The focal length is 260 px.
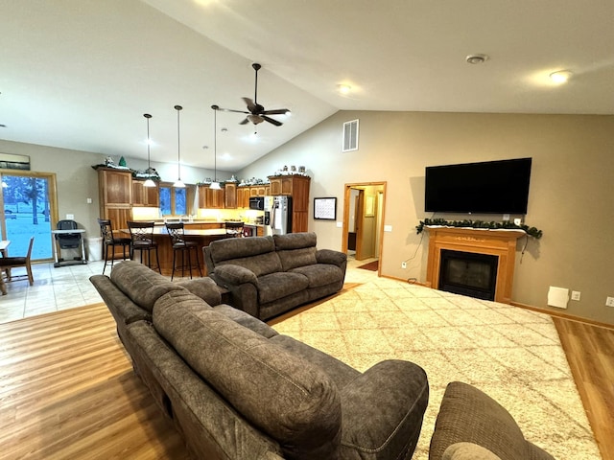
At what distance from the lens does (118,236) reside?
6.73 meters

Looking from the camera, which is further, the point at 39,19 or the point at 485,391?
the point at 39,19

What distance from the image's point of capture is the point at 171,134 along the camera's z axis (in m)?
6.27

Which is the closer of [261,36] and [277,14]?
[277,14]

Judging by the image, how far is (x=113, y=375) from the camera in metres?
2.16

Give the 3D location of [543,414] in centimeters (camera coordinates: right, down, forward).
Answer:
(171, 134, 188)

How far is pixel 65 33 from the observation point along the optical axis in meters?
3.14

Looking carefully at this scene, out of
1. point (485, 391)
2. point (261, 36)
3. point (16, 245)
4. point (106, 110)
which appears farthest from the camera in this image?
point (16, 245)

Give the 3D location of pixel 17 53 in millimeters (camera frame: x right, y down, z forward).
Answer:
(-3691, -2259, 3311)

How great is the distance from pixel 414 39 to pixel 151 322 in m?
3.27

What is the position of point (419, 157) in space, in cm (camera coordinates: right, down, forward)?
(213, -137, 491)

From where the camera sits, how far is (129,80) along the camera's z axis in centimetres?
412

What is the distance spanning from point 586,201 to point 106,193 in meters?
9.32

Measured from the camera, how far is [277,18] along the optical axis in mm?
2799

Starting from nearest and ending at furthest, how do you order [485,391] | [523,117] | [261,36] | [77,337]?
[485,391]
[77,337]
[261,36]
[523,117]

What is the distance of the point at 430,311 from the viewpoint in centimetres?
363

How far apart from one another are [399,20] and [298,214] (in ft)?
16.0

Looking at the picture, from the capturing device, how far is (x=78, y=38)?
324 centimetres

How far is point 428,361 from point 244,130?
6.14 metres

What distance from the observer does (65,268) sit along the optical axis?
570 cm

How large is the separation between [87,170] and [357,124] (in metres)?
6.84

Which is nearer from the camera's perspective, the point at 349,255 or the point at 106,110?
the point at 106,110

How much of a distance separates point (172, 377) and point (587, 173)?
5108mm
